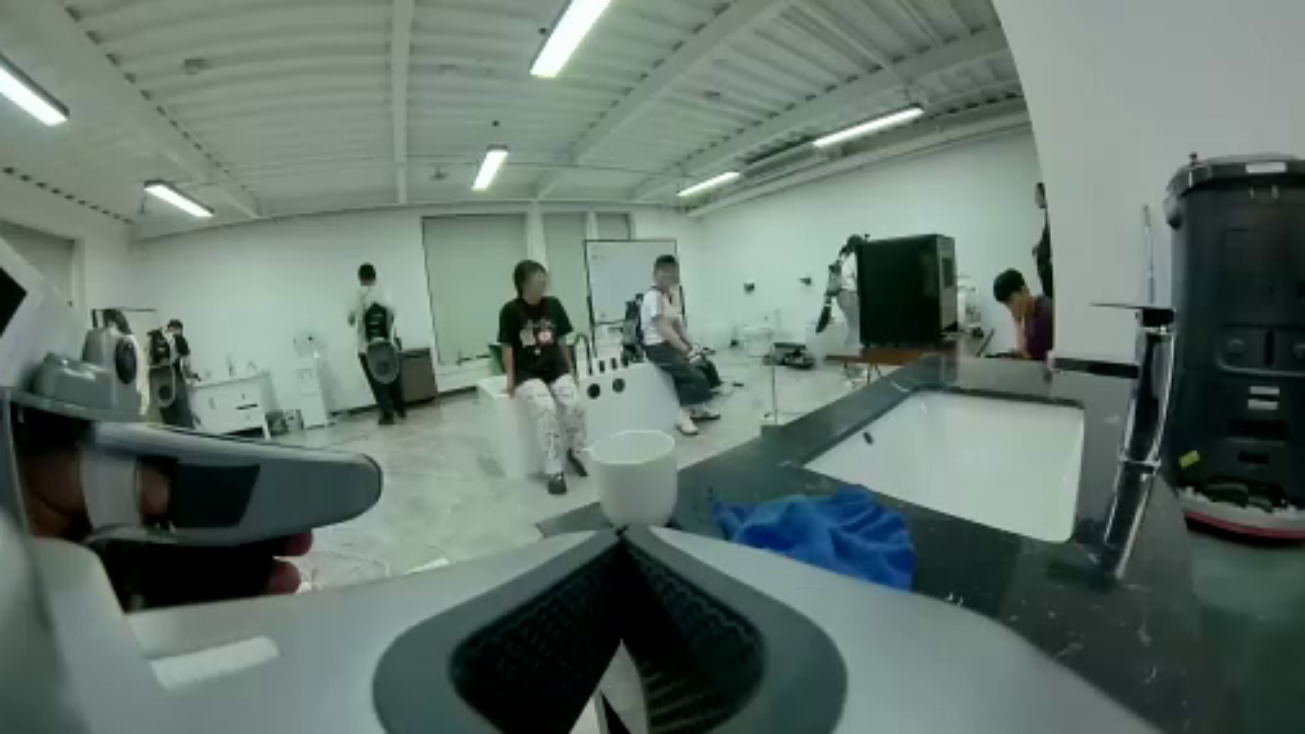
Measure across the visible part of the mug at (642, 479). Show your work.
Actual span ≈ 7.3 cm
Edges: (593, 479), (675, 479)
Span in the image = 675 - 593 = 82 px
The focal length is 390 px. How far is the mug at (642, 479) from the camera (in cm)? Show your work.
Depth = focal length · actual span / span in the image = 390 · 7.3 / 82 = 34.7 cm
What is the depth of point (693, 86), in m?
3.193
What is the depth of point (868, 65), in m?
2.776
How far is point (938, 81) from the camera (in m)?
2.754
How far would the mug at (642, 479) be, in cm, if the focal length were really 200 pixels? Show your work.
Depth = focal length · actual span / span in the image = 200 · 7.3 / 82 = 17.8 cm
